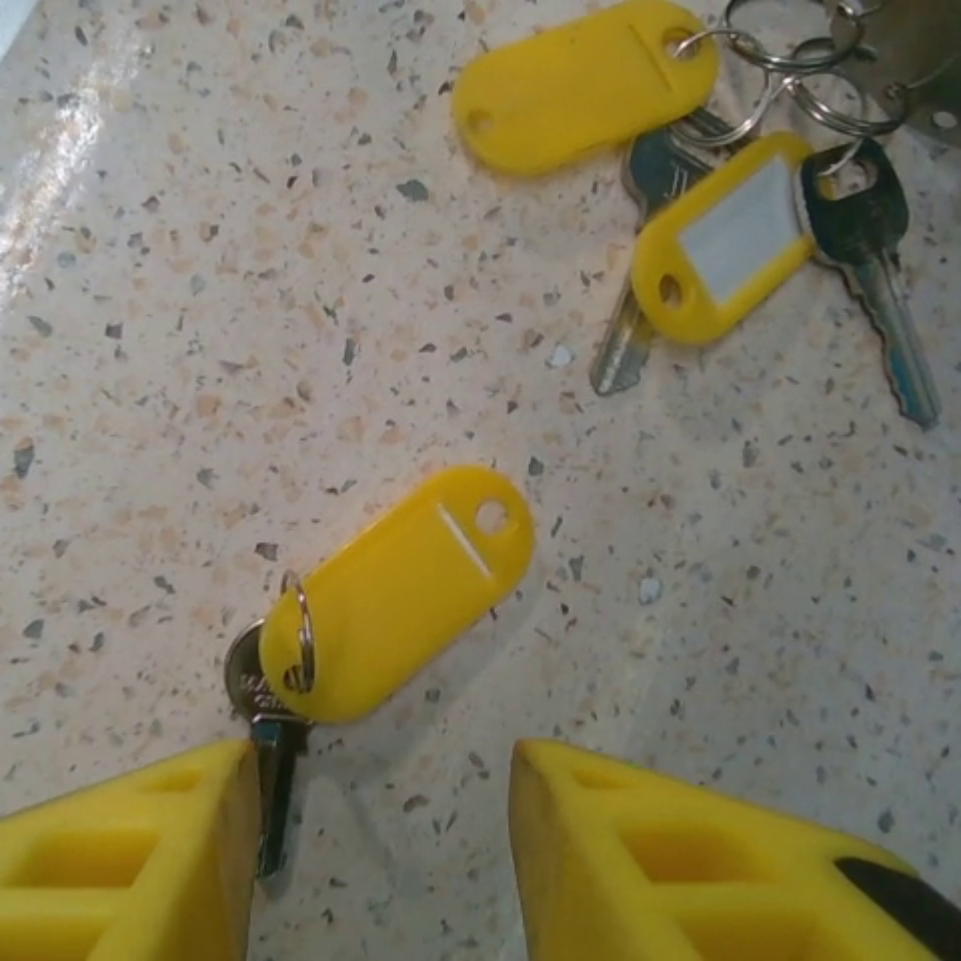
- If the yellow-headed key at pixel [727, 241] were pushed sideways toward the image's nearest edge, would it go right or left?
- Right
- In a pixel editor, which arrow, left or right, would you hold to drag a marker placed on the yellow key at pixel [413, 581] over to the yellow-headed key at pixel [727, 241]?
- Right
